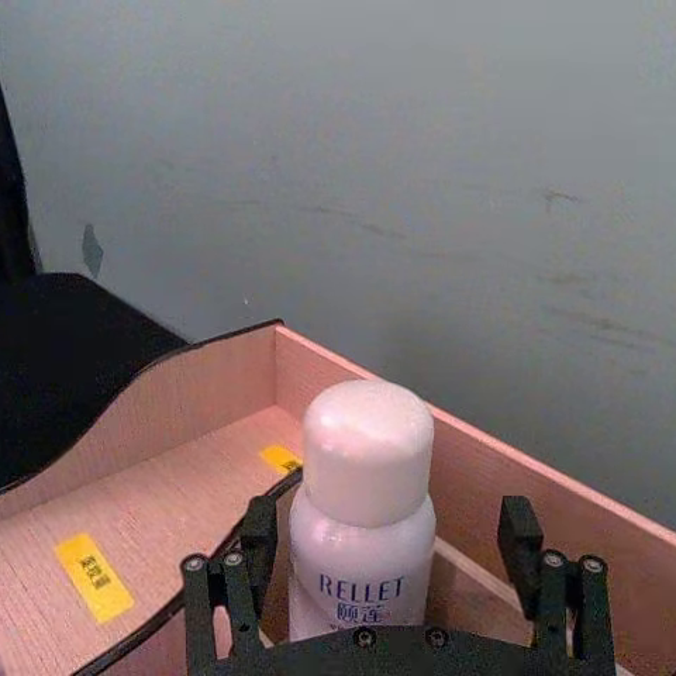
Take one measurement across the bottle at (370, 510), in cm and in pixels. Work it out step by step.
True span ≈ 4.0 cm
Edges: (292, 509), (433, 512)
Apparent span = √((433 - 292)² + (512 - 509)²) = 141 px
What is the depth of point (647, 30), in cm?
23.3
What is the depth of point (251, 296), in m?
0.50
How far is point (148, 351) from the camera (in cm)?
57.6
